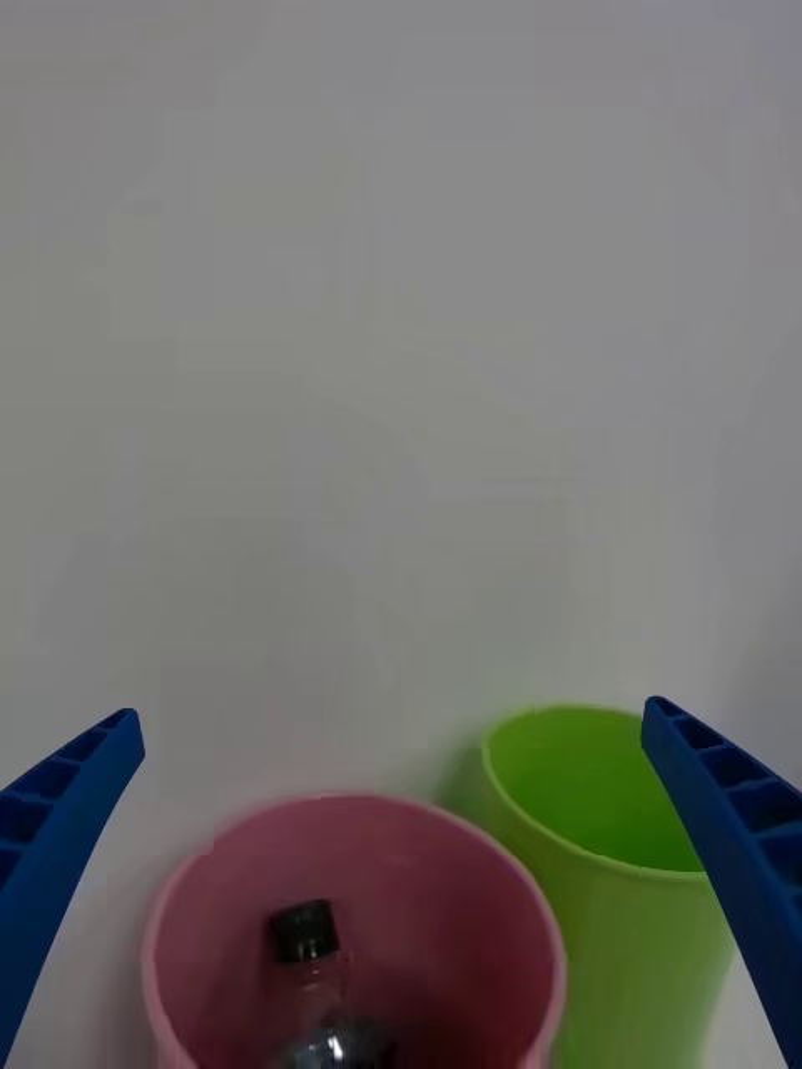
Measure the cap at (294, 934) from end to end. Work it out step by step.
Actual size ≈ 3.3 cm
Edge pixels: (269, 941), (334, 925)
Size in the image = √((334 − 269)² + (941 − 925)²) = 67 px
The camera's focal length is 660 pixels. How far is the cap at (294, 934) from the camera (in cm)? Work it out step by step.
Depth = focal length × actual size ÷ size in the image = 660 × 3.3 ÷ 67 = 32.5 cm
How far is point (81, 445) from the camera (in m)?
0.231
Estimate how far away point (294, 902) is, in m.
0.341
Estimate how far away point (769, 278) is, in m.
0.537
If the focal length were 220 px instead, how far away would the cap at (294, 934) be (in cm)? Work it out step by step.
Depth = focal length × actual size ÷ size in the image = 220 × 3.3 ÷ 67 = 10.8 cm
